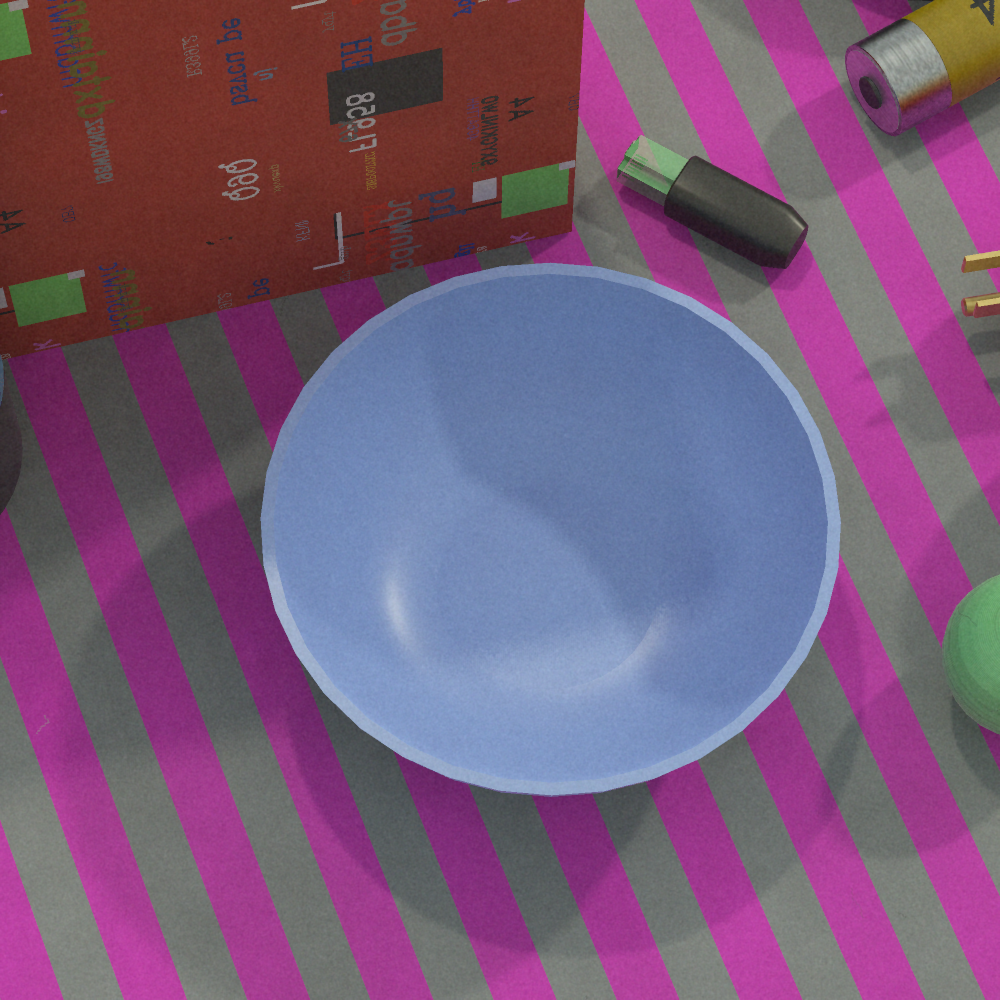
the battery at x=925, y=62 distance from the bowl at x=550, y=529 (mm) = 155
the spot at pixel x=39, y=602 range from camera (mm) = 873
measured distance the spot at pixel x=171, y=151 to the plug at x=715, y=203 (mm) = 151
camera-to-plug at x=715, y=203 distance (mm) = 904
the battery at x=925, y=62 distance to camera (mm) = 908
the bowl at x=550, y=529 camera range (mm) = 878
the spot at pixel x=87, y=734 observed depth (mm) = 859
